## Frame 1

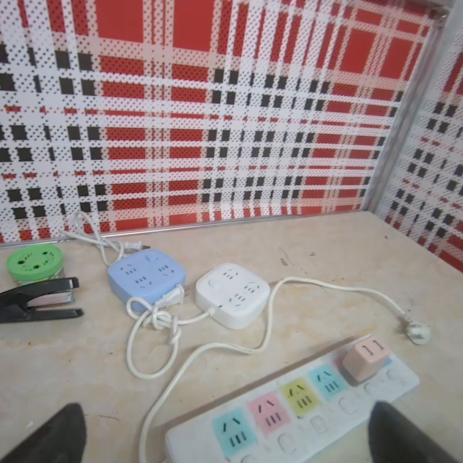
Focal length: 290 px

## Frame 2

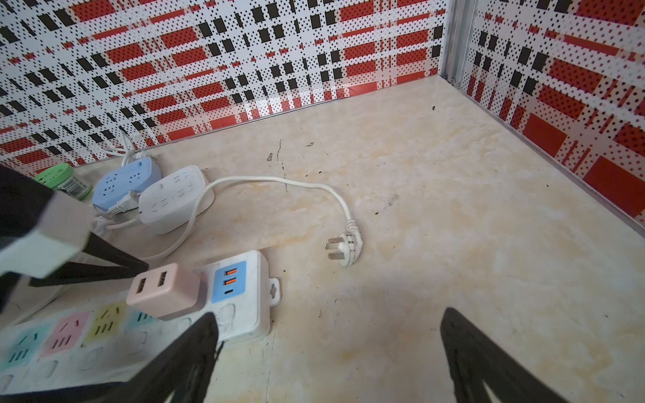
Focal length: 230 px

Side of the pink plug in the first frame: right.
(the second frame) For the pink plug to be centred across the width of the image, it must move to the right.
